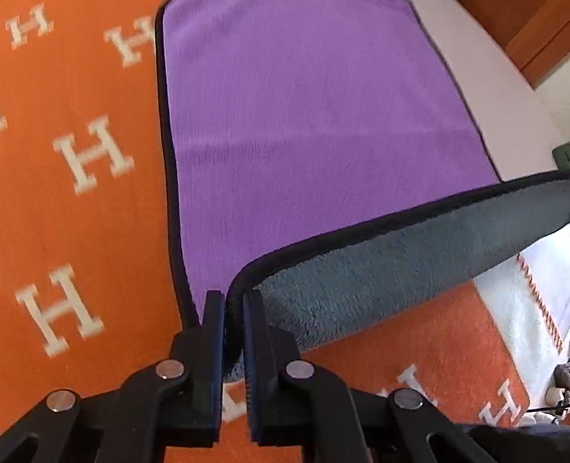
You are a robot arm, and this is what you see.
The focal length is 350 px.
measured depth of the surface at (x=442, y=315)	24.5 centimeters.
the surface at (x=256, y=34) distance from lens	26.3 centimeters.
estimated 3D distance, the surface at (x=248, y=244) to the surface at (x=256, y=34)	18.0 centimeters.
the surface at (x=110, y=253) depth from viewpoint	19.8 centimeters.
